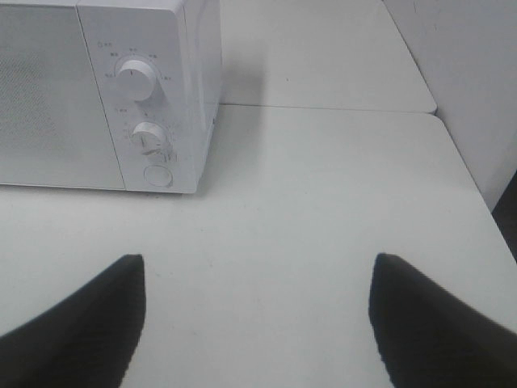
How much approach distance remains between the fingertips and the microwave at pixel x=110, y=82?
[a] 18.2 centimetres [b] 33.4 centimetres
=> b
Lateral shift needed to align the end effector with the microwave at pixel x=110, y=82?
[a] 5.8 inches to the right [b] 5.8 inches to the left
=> b
